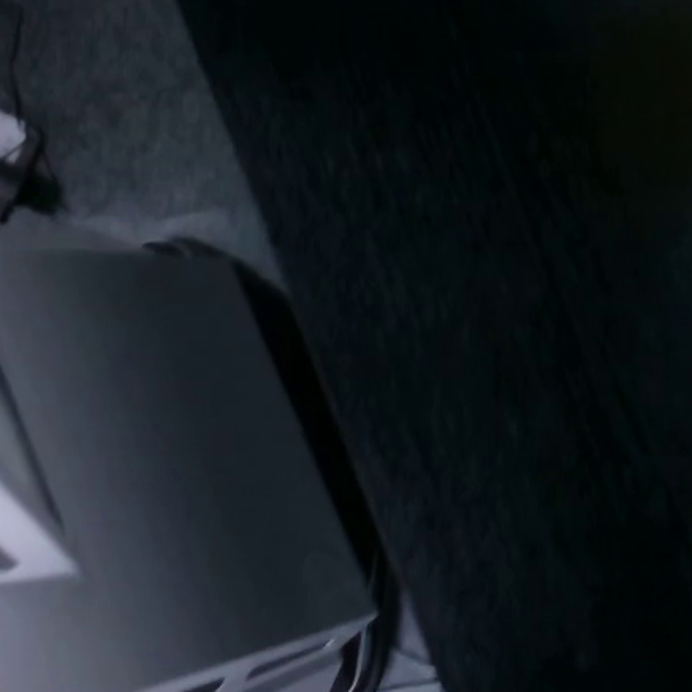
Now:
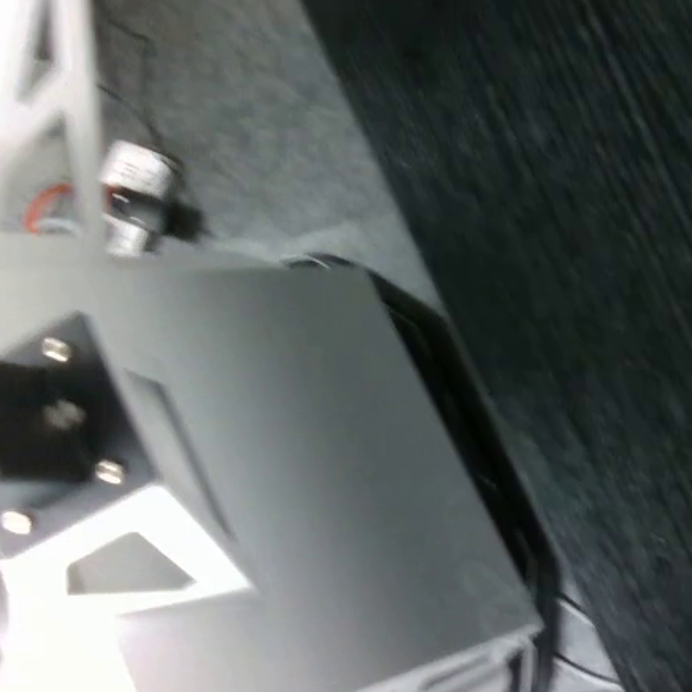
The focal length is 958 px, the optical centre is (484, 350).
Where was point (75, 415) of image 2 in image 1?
out of view
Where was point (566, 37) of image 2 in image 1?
[436, 72]
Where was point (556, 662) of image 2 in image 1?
[392, 652]
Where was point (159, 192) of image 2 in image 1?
[17, 160]
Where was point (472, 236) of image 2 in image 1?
[335, 250]
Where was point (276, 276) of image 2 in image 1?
[137, 262]
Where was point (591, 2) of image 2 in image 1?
[462, 43]
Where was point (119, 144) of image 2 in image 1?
out of view
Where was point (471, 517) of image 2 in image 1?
[318, 512]
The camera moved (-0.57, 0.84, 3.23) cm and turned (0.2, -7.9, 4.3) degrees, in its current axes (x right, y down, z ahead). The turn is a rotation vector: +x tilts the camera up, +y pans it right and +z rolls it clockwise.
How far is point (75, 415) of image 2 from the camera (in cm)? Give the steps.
In image 1: out of view, so can't triangulate
Depth ~ 37.3 cm
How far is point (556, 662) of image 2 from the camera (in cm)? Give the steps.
In image 1: (392, 652)
Lens distortion: small
Corrected for the turn = (392, 652) rotated by (-0.2, 7.9, -4.3) degrees = (547, 656)
Shift in x = 547 - 556 = -9 px, too small to triangulate
Depth ~ 92.5 cm
